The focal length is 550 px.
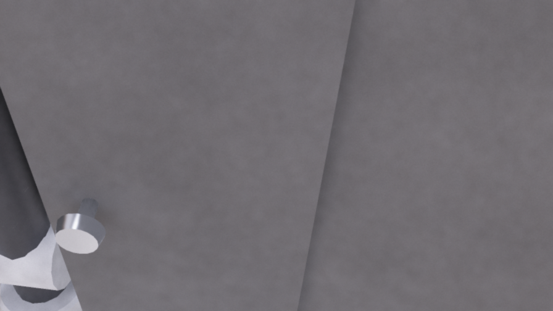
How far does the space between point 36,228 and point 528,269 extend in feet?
1.38

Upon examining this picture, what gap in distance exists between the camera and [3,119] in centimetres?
43.0

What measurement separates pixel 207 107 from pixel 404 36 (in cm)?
10.0

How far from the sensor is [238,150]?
0.963ft

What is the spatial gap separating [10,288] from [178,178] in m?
0.39

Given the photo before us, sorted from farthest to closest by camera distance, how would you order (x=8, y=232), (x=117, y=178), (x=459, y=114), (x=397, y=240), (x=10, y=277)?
(x=10, y=277), (x=8, y=232), (x=397, y=240), (x=117, y=178), (x=459, y=114)

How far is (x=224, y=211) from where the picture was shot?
331 millimetres

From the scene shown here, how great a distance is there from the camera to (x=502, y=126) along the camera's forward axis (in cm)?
26.0

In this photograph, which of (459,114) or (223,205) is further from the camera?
(223,205)

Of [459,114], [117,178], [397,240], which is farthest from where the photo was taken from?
[397,240]

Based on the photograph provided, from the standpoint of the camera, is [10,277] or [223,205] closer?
[223,205]

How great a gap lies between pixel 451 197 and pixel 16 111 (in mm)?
233

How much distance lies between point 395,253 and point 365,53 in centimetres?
14.7

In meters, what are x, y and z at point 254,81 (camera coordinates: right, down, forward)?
(-0.010, -0.035, 0.260)

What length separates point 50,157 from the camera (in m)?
0.30

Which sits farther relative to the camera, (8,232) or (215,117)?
(8,232)

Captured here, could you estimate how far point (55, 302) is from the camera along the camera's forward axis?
23.17 inches

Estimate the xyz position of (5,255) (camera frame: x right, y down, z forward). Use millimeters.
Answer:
(-259, 96, 526)

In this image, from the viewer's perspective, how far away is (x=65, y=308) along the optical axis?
0.59 m

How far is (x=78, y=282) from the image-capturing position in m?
0.39

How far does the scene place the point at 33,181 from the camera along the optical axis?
49.4 cm

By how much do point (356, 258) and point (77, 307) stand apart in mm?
373

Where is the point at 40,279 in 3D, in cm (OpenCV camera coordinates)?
(-22.9, 12.1, 53.4)
